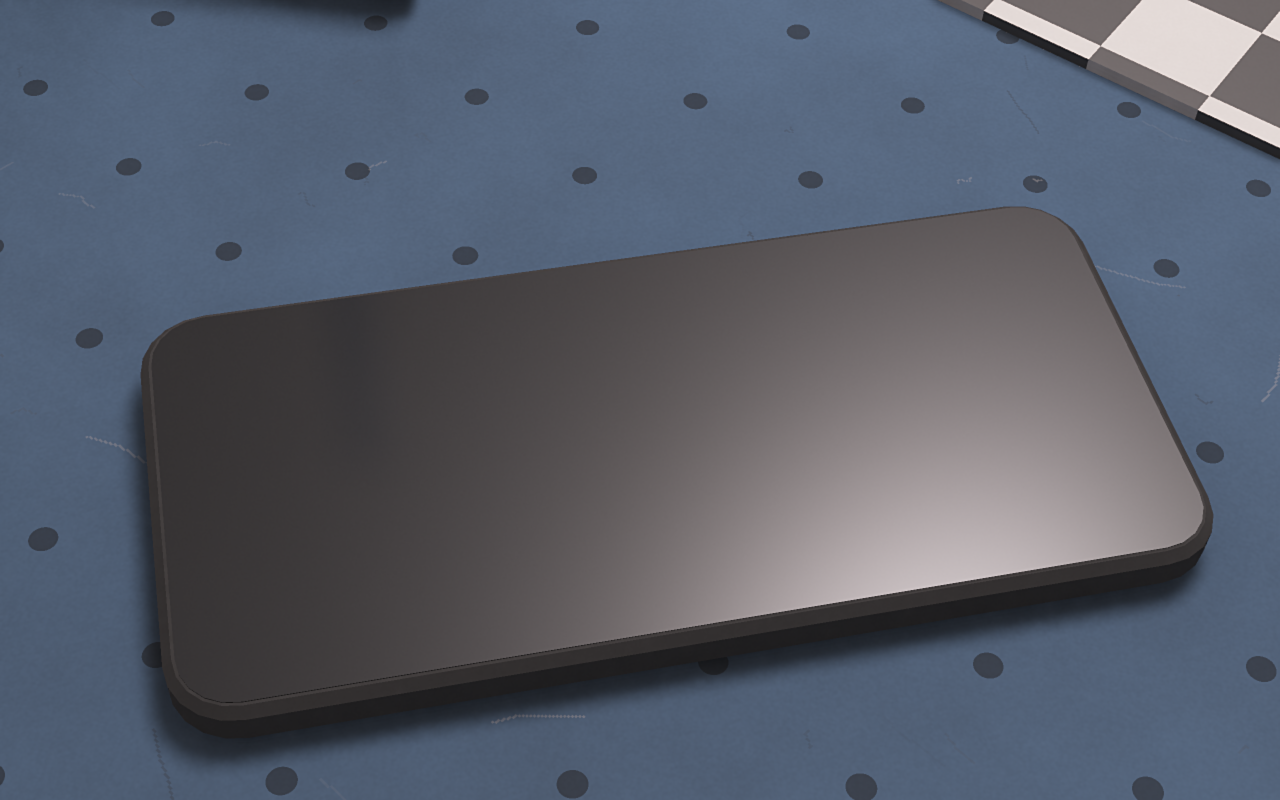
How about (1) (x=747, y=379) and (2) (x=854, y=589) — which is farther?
(1) (x=747, y=379)

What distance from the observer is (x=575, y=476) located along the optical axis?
0.307m

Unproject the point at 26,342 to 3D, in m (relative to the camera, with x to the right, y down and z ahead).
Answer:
(-0.103, -0.010, 0.331)

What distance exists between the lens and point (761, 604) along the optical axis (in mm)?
293

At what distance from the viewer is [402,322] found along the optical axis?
0.326 meters

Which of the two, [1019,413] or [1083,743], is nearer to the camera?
[1083,743]

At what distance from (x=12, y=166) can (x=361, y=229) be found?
6.6cm

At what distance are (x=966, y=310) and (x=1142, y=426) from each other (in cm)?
3.5

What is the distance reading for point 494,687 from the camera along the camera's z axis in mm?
287

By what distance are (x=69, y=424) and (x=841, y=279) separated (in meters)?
0.130

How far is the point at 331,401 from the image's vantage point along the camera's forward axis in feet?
1.032

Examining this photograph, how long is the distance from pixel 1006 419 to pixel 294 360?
11.5 centimetres

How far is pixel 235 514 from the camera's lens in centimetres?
30.0

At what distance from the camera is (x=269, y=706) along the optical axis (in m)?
0.280

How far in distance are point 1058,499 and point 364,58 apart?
160 mm

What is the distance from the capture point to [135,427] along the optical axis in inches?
12.62

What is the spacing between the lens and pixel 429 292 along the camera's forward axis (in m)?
0.330

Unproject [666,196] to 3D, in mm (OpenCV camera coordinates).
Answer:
(5, -37, 358)

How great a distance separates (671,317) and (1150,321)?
8.4 centimetres

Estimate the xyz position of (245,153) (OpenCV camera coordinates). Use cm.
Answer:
(-7.2, -4.5, 36.2)
